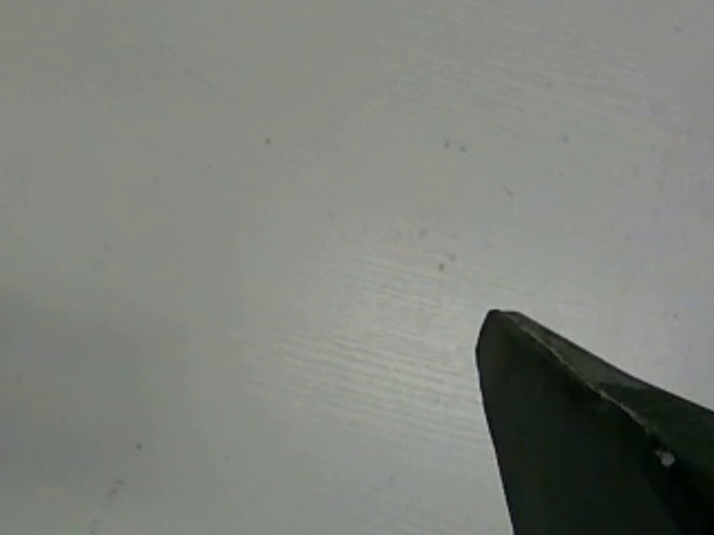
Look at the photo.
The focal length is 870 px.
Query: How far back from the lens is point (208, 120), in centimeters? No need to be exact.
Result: 40 cm
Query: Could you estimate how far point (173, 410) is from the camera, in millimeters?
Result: 387 mm
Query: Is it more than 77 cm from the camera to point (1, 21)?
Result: no
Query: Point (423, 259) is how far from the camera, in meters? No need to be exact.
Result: 0.41 m
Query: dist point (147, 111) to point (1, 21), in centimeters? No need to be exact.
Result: 8 cm
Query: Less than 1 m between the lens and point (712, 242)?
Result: yes
